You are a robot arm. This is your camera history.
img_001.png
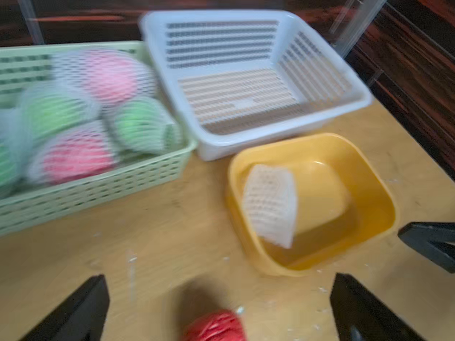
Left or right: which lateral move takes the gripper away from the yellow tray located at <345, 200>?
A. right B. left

B

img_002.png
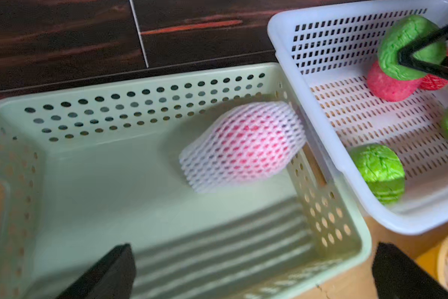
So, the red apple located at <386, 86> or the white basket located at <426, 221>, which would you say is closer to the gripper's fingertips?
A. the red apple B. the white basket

B

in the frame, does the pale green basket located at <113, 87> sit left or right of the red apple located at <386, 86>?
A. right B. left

B

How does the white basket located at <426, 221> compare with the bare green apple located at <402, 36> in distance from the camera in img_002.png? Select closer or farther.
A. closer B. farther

A

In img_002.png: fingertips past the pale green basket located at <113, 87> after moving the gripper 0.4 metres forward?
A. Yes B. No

A

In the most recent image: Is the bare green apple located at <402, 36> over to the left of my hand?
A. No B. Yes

A

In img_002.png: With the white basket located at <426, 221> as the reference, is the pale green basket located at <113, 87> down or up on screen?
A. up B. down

A

